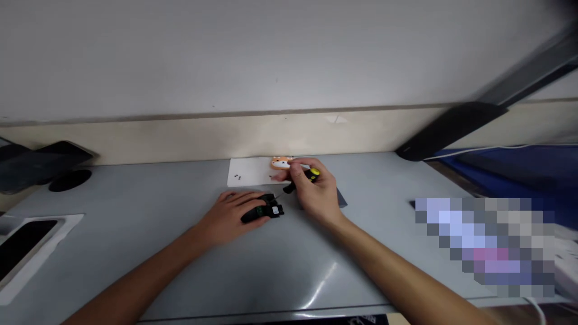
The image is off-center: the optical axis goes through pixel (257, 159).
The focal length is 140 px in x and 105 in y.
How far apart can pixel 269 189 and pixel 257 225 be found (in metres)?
0.111

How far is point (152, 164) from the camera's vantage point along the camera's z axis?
41.9 centimetres

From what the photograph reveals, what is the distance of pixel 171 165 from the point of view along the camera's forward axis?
0.416 metres

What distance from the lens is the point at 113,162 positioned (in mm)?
416

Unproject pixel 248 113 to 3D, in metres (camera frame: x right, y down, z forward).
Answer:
(-0.019, -0.132, 0.308)

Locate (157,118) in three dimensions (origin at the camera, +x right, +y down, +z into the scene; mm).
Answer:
(-224, -122, 318)

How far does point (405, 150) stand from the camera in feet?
1.360

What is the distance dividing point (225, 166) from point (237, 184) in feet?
0.282

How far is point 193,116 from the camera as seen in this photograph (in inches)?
12.26

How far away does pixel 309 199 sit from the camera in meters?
0.211

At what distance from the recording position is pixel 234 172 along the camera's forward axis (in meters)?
0.396

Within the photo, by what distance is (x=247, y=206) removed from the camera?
271 mm

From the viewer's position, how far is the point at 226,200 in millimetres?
292

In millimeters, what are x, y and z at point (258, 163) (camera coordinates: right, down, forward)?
(5, 16, 415)
